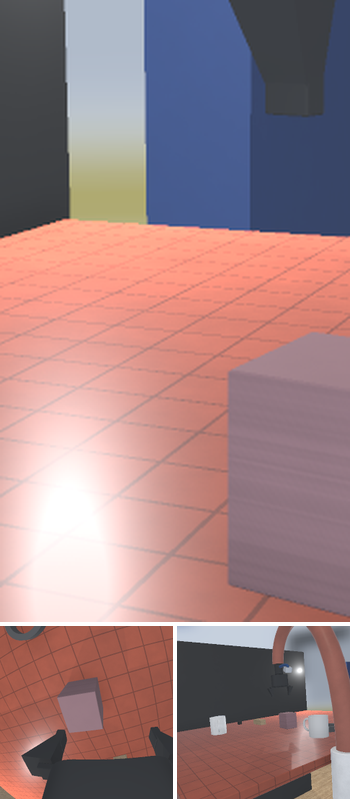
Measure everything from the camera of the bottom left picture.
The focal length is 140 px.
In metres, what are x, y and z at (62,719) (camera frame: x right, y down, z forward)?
(-0.063, 0.019, 0.363)

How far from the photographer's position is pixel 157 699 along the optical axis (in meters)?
0.305

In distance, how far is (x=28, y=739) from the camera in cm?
41.9

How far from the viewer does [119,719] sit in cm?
34.3

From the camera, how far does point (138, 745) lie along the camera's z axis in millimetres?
383

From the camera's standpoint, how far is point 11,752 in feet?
1.548

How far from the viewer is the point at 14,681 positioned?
32.4cm

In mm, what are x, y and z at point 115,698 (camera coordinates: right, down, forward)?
(65, -32, 316)

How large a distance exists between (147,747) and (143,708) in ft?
0.464

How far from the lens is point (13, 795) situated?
2.373 ft

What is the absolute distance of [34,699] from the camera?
1.121ft

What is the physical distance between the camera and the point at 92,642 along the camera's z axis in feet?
0.850

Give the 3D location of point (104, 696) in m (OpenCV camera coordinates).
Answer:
(0.041, -0.036, 0.317)
